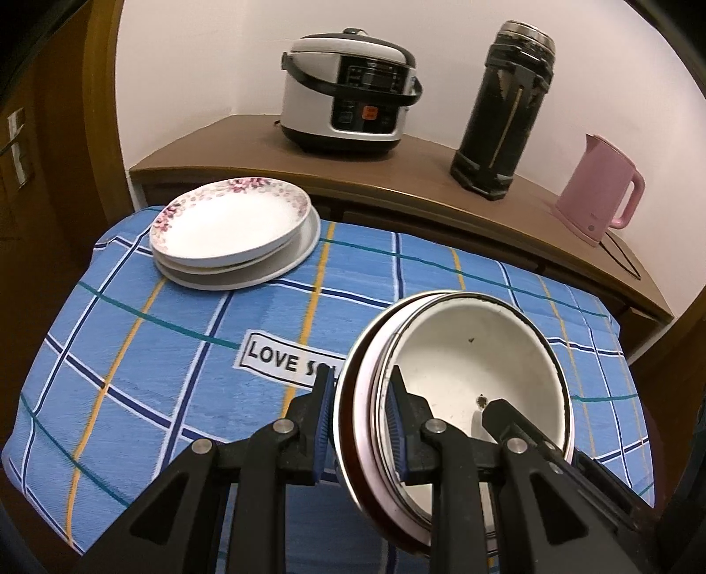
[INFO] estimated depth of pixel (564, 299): 33.0 centimetres
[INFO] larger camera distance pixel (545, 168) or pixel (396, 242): pixel (545, 168)
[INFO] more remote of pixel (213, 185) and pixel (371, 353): pixel (213, 185)
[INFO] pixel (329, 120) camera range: 31.3 centimetres
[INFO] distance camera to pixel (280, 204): 29.7 centimetres
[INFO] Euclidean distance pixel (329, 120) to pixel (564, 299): 43.8 centimetres
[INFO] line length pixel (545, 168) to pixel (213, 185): 82.5 centimetres
